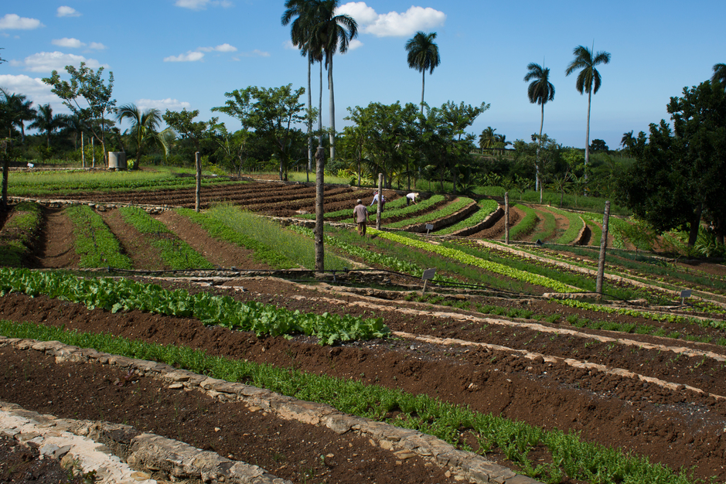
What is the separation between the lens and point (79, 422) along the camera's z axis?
5031 millimetres

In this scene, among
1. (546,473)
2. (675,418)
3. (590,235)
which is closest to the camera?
(546,473)

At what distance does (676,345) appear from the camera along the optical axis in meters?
8.53

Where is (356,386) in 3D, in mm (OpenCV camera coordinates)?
(-70, 1729, 6296)

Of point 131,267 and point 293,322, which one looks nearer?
point 293,322

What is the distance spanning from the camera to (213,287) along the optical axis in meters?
11.9

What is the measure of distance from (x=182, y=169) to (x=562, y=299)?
40410mm

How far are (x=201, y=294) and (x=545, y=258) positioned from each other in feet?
56.9

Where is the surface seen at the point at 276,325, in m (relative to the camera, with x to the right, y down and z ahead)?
(-1.30, 1.26, 7.94)

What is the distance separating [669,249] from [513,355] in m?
30.2

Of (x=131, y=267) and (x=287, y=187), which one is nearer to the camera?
(x=131, y=267)

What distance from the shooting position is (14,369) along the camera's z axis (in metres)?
6.77

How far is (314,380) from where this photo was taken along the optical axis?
21.0ft

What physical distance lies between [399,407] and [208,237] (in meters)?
15.5

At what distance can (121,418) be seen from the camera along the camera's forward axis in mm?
5573

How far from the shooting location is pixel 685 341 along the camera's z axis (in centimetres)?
926

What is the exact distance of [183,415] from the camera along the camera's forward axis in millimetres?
5510

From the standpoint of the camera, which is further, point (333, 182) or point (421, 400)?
point (333, 182)

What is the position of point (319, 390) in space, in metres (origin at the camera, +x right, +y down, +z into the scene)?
(-0.49, 1.71, 6.06)

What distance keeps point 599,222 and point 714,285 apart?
77.1 feet

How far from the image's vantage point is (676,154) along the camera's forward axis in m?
30.9

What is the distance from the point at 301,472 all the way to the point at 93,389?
10.3ft

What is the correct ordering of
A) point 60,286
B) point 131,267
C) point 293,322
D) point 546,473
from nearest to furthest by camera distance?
1. point 546,473
2. point 293,322
3. point 60,286
4. point 131,267
